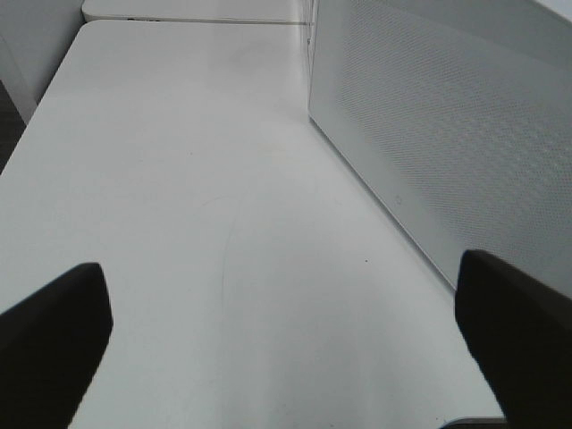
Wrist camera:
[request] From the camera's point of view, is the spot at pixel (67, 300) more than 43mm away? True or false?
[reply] True
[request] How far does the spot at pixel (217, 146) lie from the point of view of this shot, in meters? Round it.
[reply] 0.52m
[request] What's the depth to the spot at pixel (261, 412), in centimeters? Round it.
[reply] 33cm
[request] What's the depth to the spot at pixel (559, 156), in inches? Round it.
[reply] 10in
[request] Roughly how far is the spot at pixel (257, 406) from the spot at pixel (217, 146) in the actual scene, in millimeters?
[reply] 290mm
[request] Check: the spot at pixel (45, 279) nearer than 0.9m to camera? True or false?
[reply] True
